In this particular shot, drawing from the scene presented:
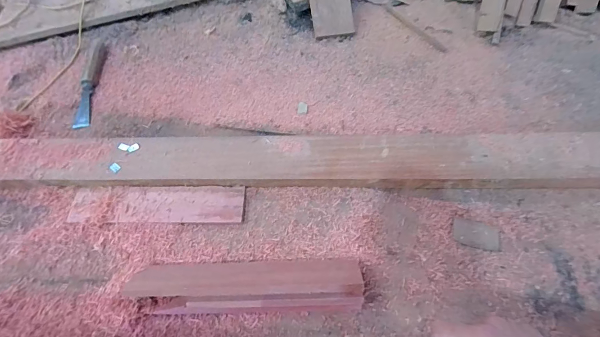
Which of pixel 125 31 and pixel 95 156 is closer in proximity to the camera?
pixel 95 156

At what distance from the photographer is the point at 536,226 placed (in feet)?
1.92

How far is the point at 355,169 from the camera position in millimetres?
622

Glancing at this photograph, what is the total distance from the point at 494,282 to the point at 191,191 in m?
0.58

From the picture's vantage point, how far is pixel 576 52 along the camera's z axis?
795mm

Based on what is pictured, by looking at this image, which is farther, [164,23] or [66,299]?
[164,23]

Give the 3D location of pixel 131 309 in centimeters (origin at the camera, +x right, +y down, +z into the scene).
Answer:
(-28.1, 23.4, 53.6)

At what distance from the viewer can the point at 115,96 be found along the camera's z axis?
817mm

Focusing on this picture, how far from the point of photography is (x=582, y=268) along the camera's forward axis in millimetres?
550

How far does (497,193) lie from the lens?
0.62m

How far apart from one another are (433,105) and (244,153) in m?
0.44

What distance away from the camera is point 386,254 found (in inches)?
22.81

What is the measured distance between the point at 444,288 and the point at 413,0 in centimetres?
77.4

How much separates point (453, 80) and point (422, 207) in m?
0.35

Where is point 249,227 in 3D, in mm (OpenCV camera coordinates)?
(-97, 113, 619)

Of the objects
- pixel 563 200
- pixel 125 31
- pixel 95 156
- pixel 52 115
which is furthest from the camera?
pixel 125 31

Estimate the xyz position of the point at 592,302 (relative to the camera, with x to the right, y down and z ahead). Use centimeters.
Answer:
(47.9, 21.9, 52.6)

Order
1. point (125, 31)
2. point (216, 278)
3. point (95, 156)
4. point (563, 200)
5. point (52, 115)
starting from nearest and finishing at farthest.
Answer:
1. point (216, 278)
2. point (563, 200)
3. point (95, 156)
4. point (52, 115)
5. point (125, 31)

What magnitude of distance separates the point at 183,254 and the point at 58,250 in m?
0.25

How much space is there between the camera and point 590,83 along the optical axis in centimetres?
74.9

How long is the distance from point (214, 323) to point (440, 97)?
0.67 m

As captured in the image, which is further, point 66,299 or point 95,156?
point 95,156

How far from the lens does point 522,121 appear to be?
0.70 meters
